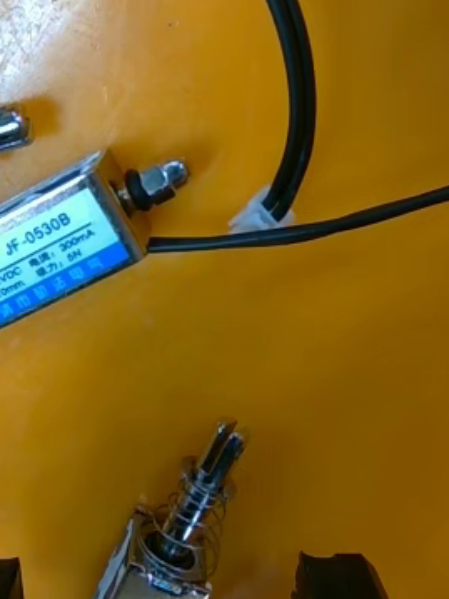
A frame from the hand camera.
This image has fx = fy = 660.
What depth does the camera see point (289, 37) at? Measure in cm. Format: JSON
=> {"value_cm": 7.3}
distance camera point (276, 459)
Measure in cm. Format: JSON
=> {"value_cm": 10.9}
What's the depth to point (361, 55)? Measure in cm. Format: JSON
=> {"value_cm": 8.9}
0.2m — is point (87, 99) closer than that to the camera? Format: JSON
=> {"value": true}
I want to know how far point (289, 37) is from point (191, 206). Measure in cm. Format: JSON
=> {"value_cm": 3.0}
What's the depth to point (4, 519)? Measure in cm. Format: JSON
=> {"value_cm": 11.2}
